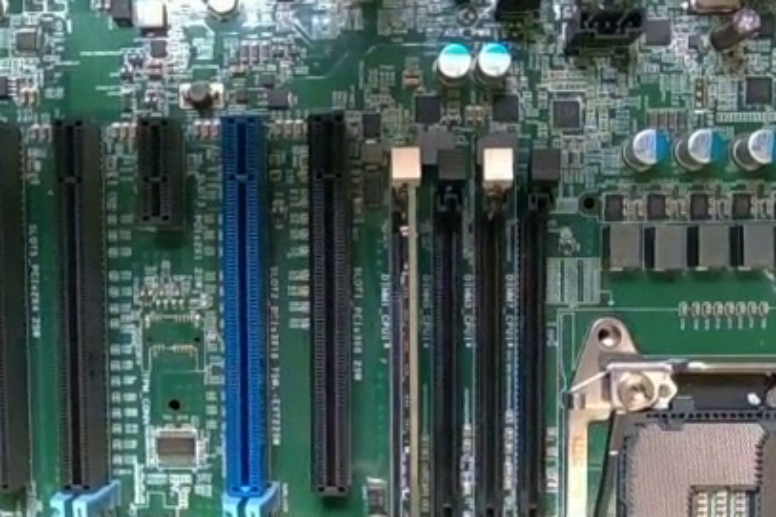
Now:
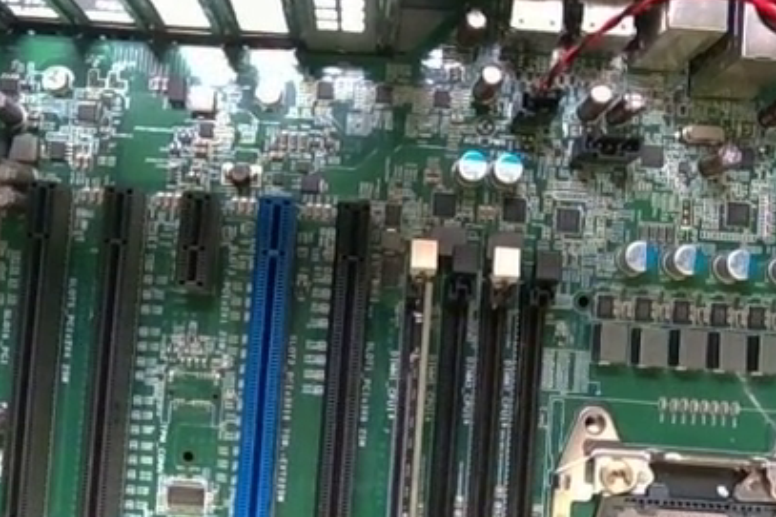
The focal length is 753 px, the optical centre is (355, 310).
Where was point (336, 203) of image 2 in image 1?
[307, 117]
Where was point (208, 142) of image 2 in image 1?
[162, 61]
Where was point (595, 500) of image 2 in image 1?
[612, 418]
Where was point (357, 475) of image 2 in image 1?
[355, 411]
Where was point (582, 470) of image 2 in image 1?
[598, 387]
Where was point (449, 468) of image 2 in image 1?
[452, 396]
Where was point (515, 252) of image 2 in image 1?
[507, 153]
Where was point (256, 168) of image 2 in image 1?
[216, 86]
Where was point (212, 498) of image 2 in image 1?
[204, 447]
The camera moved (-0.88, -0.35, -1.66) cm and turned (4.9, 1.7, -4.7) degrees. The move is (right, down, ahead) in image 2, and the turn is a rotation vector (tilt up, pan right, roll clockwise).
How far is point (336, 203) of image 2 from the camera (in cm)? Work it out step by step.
In image 1: (307, 117)
Lens distortion: small
Corrected for the turn = (307, 117) rotated by (-4.9, -1.7, 4.7) degrees = (299, 180)
Parallax in x = 299 − 336 = -37 px
Pixels from centre = 299 − 355 = -56 px
Depth = (focal length × move right − pixels from centre × move ahead) ÷ parallax = (753 × (-0.88) − (-56) × (-1.66)) ÷ (-37) = (-662.64 − 92.96) ÷ (-37) = -755.6 ÷ (-37) = 20.4 cm
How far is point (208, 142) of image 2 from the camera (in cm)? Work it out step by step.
In image 1: (162, 61)
Lens distortion: small
Corrected for the turn = (162, 61) rotated by (-4.9, -1.7, 4.7) degrees = (161, 114)
Parallax in x = 161 − 208 = -47 px
Pixels from centre = 161 − 355 = -194 px
Depth = (focal length × move right − pixels from centre × move ahead) ÷ parallax = (753 × (-0.88) − (-194) × (-1.66)) ÷ (-47) = (-662.64 − 322.04) ÷ (-47) = -984.68 ÷ (-47) = 21.0 cm
